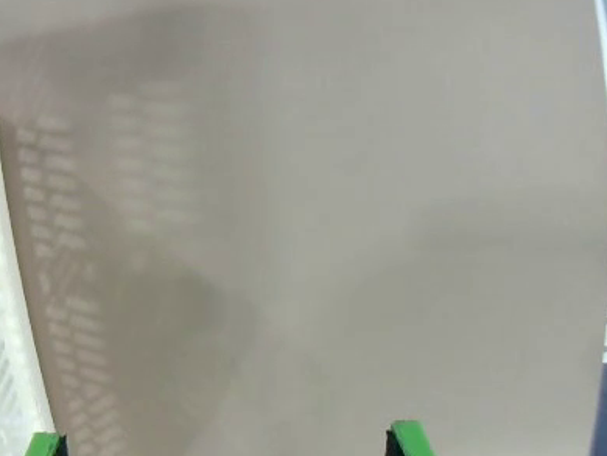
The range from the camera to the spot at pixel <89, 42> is 11 inches.
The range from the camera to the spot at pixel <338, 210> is 12 inches.
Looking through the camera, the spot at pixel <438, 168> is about 12 inches away.
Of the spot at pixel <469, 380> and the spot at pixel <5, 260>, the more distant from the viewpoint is the spot at pixel <469, 380>.
